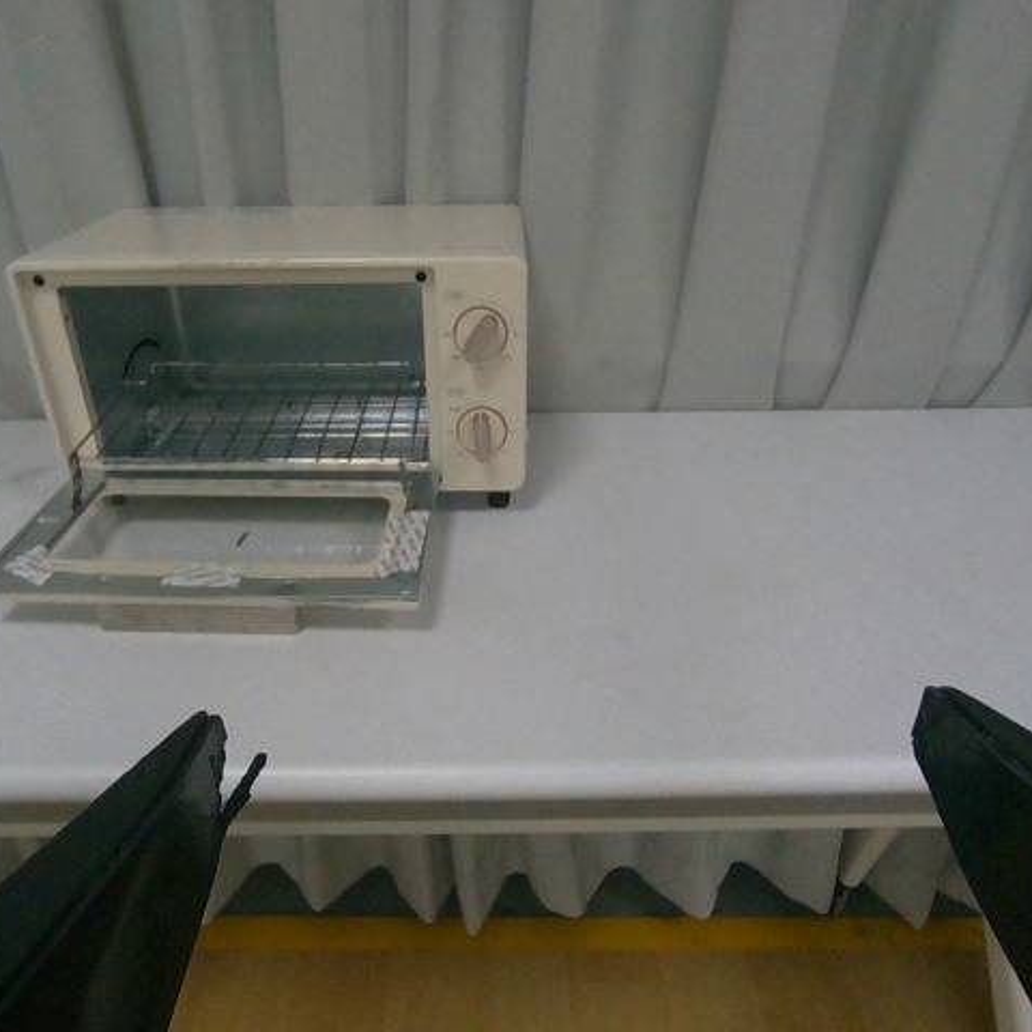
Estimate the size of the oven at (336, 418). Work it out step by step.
Physical size ~ 34.7 cm
Opposite edges: (50, 418), (523, 418)
Size in the image = 523 - 50 = 473 px
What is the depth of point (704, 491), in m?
0.717
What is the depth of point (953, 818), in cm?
9.5
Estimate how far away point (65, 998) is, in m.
0.068
